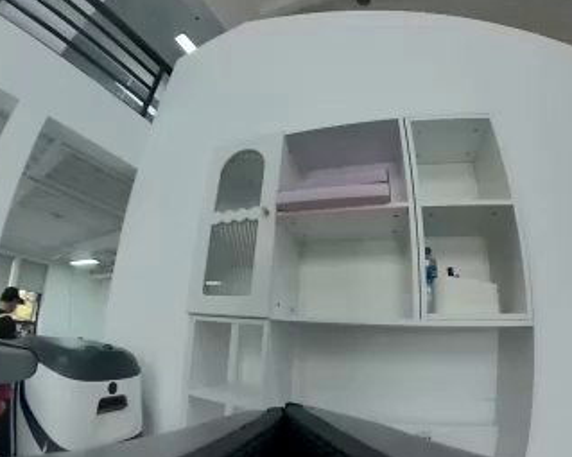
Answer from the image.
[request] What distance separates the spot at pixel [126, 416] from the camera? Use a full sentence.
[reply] The z-distance from the camera to the spot at pixel [126, 416] is 93 cm.
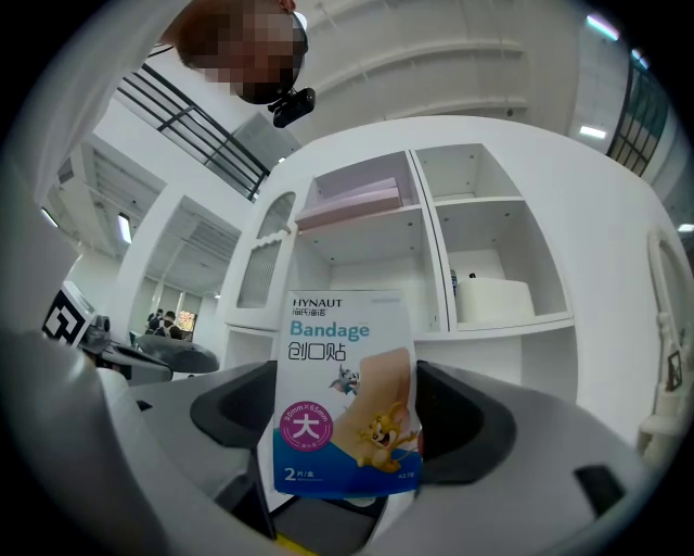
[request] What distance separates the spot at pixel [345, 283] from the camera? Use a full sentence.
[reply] The z-distance from the camera to the spot at pixel [345, 283] is 68 cm.
